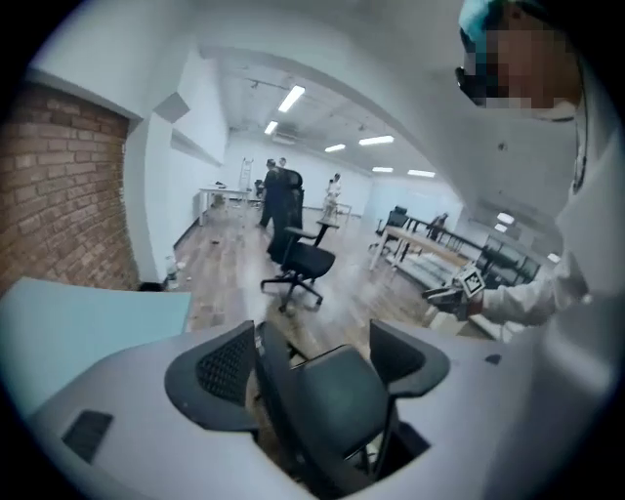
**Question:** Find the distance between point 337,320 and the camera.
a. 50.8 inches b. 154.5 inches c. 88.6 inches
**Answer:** a.

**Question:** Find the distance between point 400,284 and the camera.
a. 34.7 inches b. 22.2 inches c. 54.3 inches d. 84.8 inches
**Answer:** d.

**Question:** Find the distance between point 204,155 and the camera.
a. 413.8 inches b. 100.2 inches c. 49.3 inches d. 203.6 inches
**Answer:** b.

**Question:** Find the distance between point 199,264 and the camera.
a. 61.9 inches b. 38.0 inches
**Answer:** a.

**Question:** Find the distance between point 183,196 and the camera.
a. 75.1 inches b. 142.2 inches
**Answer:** a.

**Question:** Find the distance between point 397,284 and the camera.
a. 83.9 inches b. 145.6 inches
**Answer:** a.

